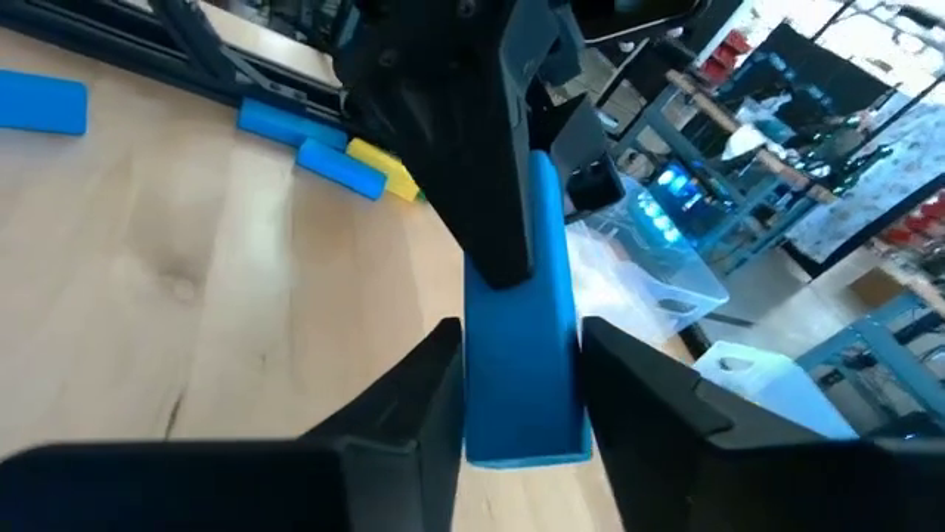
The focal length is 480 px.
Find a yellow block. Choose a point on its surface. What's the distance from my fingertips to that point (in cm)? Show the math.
Where the fingertips would meet: pixel (517, 344), depth: about 10.9 cm
Yellow block: pixel (365, 152), depth: about 42.6 cm
Ahead = object depth - fingertip depth = 42.6 - 10.9 = 31.7 cm
Right of the fingertips: about -10.5 cm
Down from the fingertips: about -11.6 cm
Total distance = sqrt(ahead^2 + right^2 + down^2) = sqrt(31.7^2 + (-10.5)^2 + (-11.6)^2) = 35.4 cm
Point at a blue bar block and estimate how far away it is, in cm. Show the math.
Position in the image: (319, 160)
Edge pixels: (299, 148), (382, 190)
Size in the image = sqrt((382 - 299)^2 + (190 - 148)^2) = 93 px
True size: about 7.6 cm
Distance = focal length * true size / size in the image = 480 * 7.6 / 93 = 39.2 cm
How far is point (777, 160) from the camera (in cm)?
292.4
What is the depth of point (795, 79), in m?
3.49
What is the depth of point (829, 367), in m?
2.96
